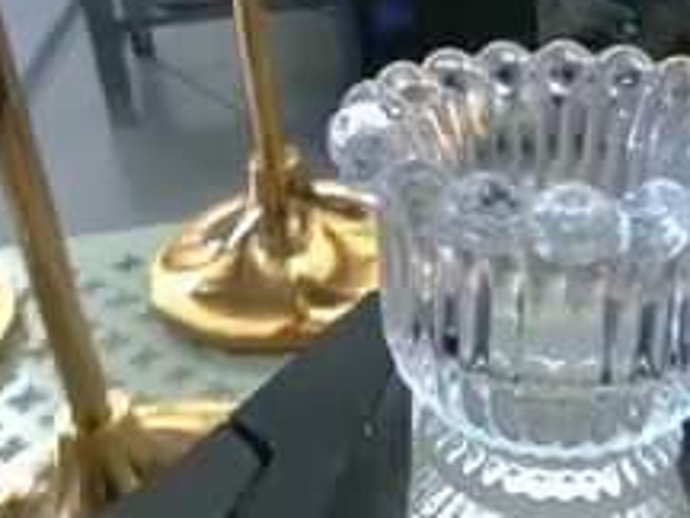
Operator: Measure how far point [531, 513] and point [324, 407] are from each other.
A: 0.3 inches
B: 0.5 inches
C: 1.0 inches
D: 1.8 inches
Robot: C
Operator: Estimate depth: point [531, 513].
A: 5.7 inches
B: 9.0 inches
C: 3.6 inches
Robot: C
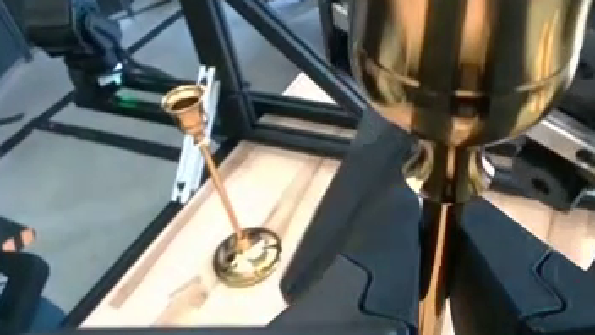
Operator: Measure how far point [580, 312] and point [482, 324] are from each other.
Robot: 0.7 inches
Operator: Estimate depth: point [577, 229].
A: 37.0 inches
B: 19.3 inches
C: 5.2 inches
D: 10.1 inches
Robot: B
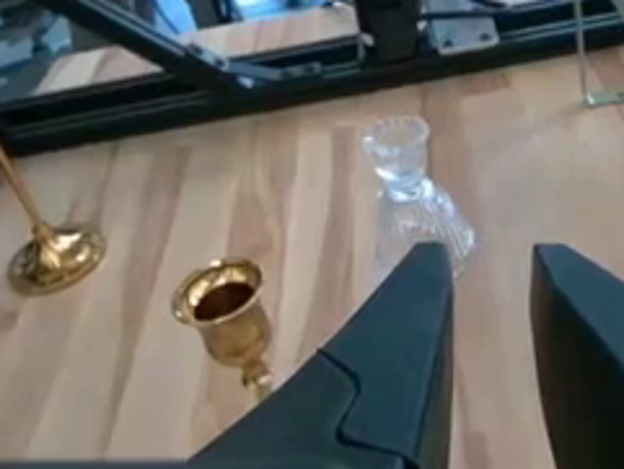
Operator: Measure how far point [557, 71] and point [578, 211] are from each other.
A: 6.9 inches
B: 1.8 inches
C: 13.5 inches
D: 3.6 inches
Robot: A
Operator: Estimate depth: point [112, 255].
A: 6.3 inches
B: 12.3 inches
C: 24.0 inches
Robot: C
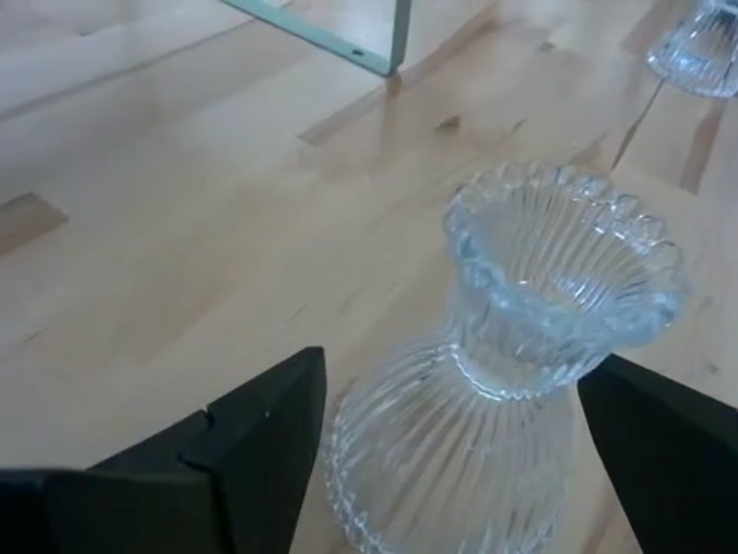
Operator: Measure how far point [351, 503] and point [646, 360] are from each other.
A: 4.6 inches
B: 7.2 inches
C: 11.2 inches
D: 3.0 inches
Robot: A
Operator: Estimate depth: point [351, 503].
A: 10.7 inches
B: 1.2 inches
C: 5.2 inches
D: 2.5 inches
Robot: C
